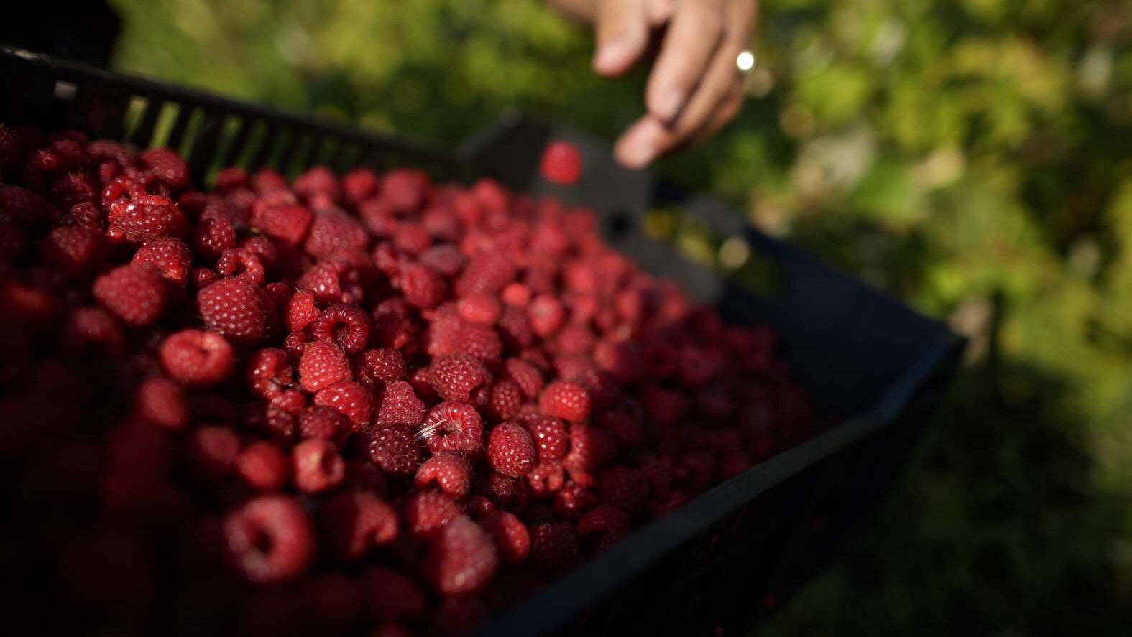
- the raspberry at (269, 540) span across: 0.8 inches
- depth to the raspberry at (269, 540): 6.9 inches
